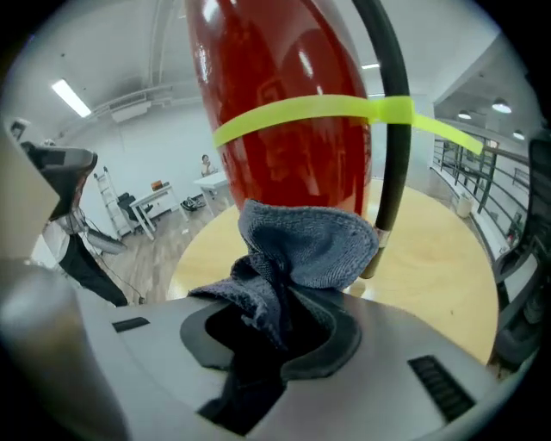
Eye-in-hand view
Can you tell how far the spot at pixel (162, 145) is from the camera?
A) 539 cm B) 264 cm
B
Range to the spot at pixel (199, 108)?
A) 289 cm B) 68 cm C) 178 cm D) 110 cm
A
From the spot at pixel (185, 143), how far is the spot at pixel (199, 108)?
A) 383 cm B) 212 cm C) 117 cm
C
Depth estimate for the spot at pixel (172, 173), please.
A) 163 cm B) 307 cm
B
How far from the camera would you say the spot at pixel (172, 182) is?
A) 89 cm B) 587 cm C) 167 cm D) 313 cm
D
